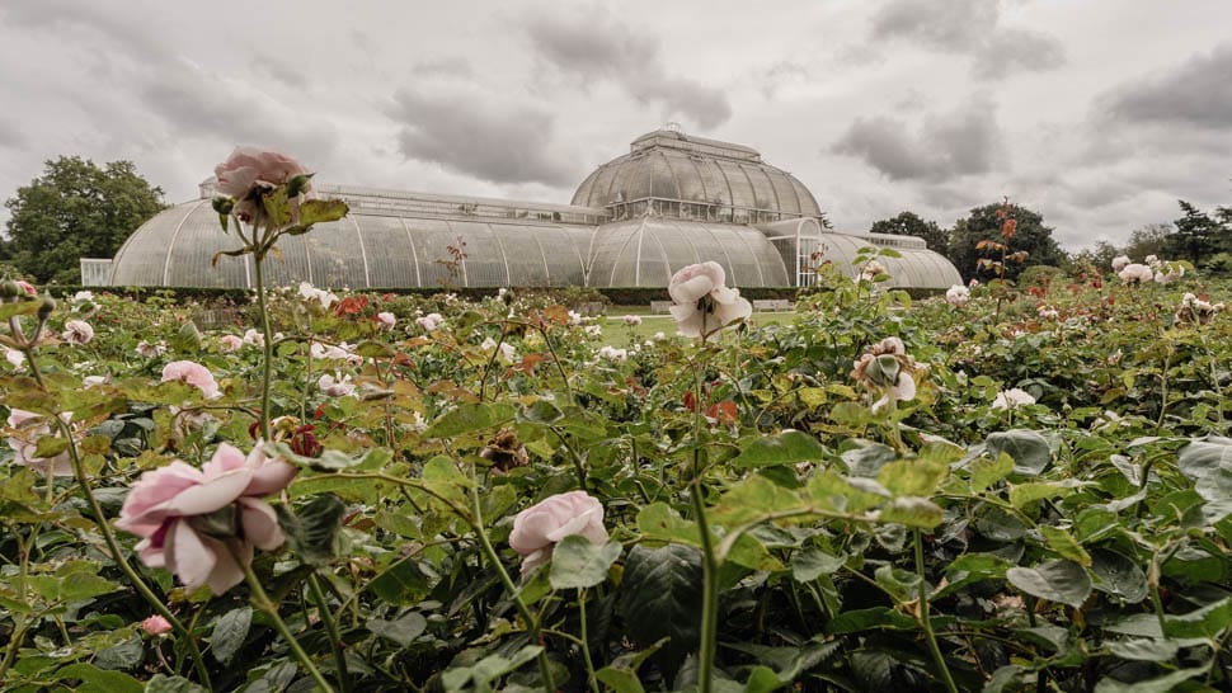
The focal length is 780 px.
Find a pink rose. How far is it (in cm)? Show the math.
Pixel: (207, 515)
Edge pixels: (135, 547), (294, 477)
Span in the image = √((294 - 135)² + (547 - 477)²) = 174 px
Actual span ≈ 9.5 cm
Distance from the camera = focal length × actual span / span in the image = 780 × 9.5 / 174 = 42.6 cm
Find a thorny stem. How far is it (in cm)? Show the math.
Pixel: (125, 562)
Edge pixels: (31, 362), (211, 689)
Span in the image = √((211 - 31)² + (689 - 362)²) = 373 px
Actual span ≈ 21.8 cm
Distance from the camera = focal length × actual span / span in the image = 780 × 21.8 / 373 = 45.6 cm
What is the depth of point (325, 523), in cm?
43.8
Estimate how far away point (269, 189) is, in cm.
46.4
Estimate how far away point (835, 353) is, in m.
0.651
